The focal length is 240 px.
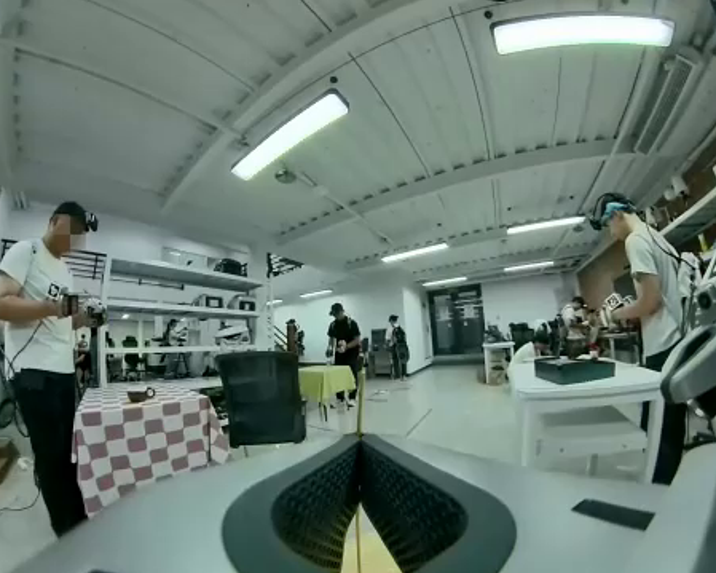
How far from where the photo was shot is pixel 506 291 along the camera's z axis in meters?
5.43

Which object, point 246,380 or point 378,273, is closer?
point 246,380

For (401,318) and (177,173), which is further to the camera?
(401,318)

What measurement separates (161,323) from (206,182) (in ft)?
20.60

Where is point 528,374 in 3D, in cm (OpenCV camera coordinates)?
(84.8, 41.2, 99.2)

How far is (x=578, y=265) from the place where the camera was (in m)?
4.72

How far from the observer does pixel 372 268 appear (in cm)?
563.6

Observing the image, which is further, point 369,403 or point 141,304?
point 369,403

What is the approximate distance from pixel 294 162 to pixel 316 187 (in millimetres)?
392

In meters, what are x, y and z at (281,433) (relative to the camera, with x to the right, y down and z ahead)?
(-0.474, 0.889, 1.267)

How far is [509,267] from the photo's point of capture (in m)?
5.23

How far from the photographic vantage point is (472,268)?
553.0 cm

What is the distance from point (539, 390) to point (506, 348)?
4.71m

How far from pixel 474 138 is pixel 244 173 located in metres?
2.31

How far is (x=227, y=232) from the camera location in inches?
133.36

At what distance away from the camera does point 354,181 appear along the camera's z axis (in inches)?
117.43

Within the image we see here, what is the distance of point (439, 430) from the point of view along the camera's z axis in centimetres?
224.7

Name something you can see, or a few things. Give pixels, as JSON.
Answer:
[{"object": "thin gold spoon", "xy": [359, 417]}]
